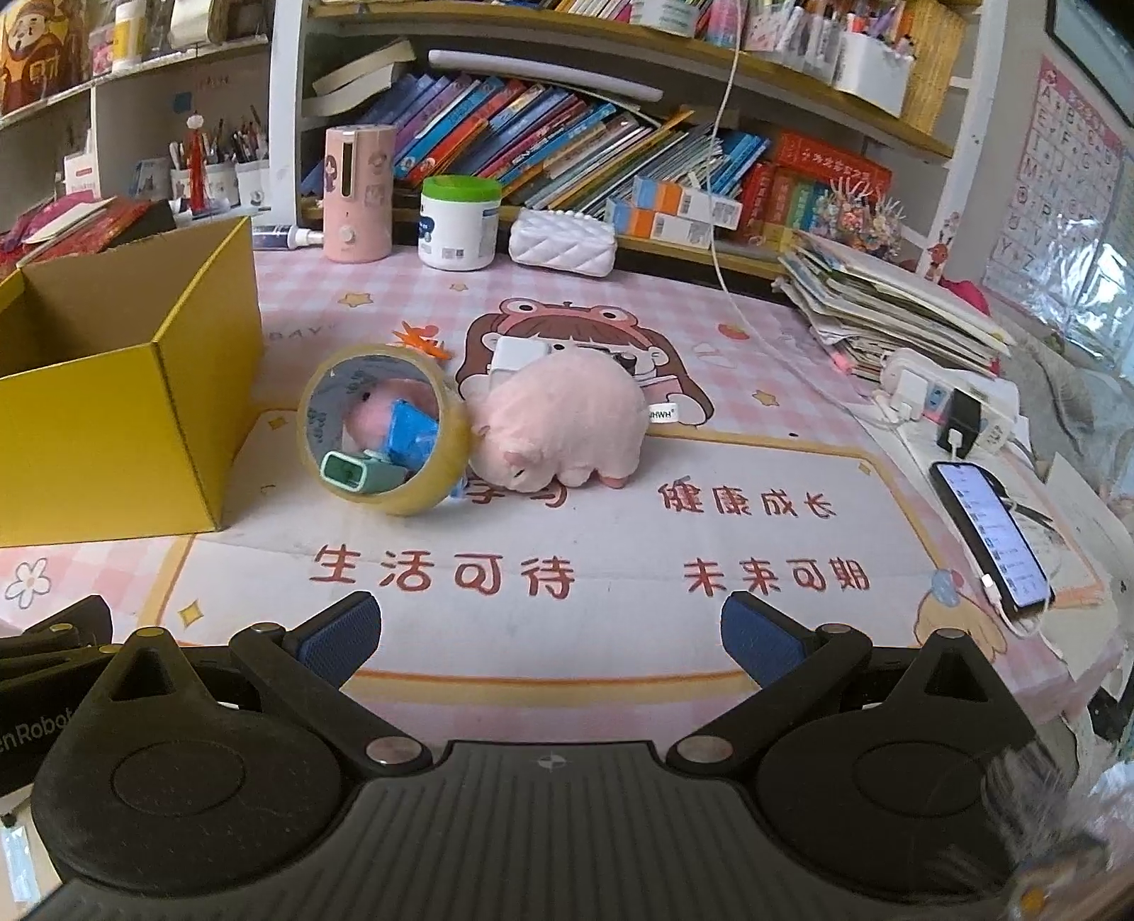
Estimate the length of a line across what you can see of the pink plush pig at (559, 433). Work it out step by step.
Actual span ≈ 7.5 cm
Edge pixels: (555, 351), (562, 483)
Span in pixels = √((562 - 555)² + (483 - 351)²) = 132 px
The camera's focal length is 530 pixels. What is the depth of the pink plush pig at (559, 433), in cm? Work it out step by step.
Depth = focal length × actual span / span in pixels = 530 × 7.5 / 132 = 30.1 cm
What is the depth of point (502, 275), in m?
0.566
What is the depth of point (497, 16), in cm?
45.6
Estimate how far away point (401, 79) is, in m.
0.545
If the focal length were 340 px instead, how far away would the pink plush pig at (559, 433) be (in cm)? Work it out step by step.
Depth = focal length × actual span / span in pixels = 340 × 7.5 / 132 = 19.3 cm
